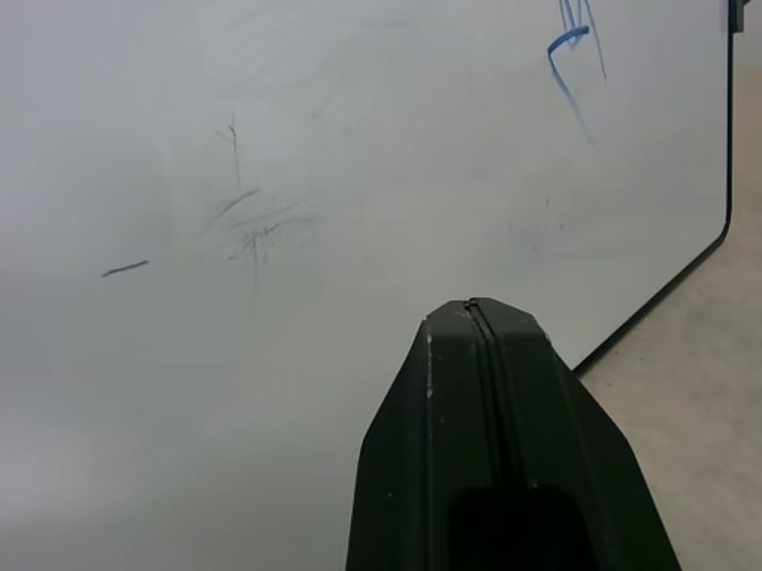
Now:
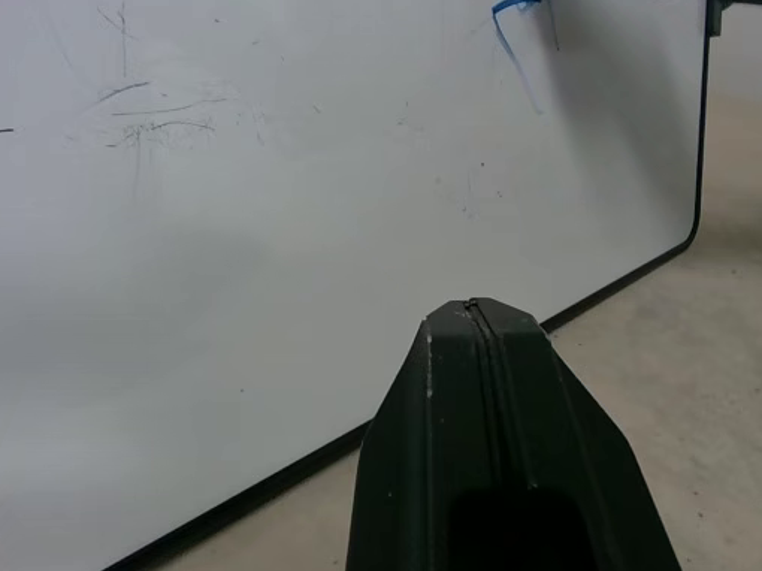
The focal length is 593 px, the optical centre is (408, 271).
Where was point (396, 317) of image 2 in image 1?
hidden
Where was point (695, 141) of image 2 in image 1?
[724, 138]
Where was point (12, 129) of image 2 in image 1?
[147, 261]
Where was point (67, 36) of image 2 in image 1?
[185, 159]
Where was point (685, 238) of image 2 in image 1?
[719, 232]
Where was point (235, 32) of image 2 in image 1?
[330, 122]
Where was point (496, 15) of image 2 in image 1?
[551, 55]
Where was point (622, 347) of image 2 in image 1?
[683, 358]
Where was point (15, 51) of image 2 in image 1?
[141, 184]
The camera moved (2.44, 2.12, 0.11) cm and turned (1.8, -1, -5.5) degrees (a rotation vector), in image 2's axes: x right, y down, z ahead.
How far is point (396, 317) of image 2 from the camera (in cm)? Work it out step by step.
Same point in image 1: hidden, so can't triangulate
Depth by eye ≈ 16.3 cm
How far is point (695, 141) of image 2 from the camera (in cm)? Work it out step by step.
Same point in image 1: (724, 138)
Lens distortion: small
Corrected for the turn = (724, 138) rotated by (-1.8, 1, 5.5) degrees = (746, 188)
Disparity in x = 746 - 695 = 51 px
Pixels from centre = 746 - 408 = 338 px
Depth = (focal length × move right - pixels from centre × move ahead) / disparity = (593 × 2.44 - 338 × 0.11) / 51 = (1446.92 - 37.18) / 51 = 1409.74 / 51 = 27.6 cm
